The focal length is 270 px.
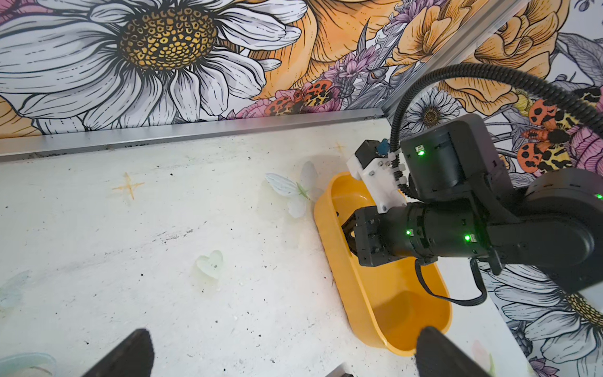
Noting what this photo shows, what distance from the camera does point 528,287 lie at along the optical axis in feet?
1.959

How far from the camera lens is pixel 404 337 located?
1.300 feet

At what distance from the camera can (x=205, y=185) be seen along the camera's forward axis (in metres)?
0.380

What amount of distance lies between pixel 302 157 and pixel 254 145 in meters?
0.090

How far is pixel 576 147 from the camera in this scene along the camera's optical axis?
0.505 meters

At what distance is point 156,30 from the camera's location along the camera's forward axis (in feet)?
0.914

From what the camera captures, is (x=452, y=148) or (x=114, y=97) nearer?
(x=452, y=148)

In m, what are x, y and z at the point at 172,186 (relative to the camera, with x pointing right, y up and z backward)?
(-0.174, 0.002, -0.355)

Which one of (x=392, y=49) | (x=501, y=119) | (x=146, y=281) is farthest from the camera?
(x=501, y=119)

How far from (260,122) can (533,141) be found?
0.523 m

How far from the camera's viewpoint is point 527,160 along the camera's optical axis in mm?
560

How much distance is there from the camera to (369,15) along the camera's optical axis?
1.359 ft

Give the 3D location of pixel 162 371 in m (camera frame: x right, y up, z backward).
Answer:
(-0.142, -0.175, -0.269)

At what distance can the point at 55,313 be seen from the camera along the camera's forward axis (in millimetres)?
247

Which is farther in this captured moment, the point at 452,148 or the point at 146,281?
the point at 146,281

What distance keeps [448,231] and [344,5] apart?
0.301m

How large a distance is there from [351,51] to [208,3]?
260 mm

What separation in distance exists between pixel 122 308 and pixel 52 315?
5.8cm

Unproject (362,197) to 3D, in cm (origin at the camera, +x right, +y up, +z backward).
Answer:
(11.1, -1.5, -51.3)

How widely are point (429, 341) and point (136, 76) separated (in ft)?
1.210

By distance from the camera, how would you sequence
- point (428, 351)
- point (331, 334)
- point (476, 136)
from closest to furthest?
point (428, 351)
point (476, 136)
point (331, 334)

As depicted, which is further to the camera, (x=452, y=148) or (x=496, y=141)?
(x=496, y=141)

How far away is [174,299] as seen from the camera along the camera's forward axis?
301 mm
